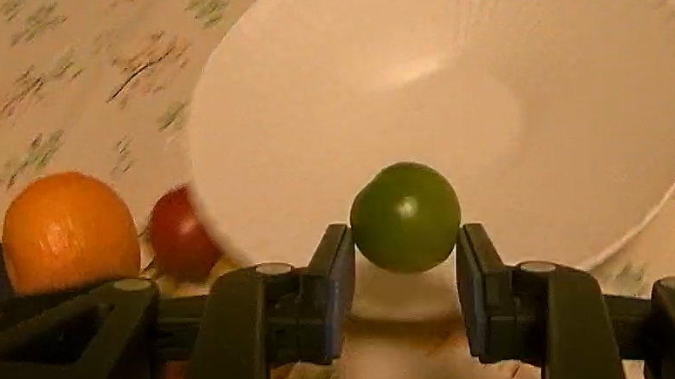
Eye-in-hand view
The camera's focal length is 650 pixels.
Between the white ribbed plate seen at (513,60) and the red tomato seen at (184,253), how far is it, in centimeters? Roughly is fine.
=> 17 centimeters
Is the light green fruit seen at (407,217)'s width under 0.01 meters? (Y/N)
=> N
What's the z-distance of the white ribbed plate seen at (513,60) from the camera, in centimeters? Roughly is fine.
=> 30 centimeters
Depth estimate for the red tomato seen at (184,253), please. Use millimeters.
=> 238 millimeters
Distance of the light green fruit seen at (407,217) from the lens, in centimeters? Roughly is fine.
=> 14 centimeters
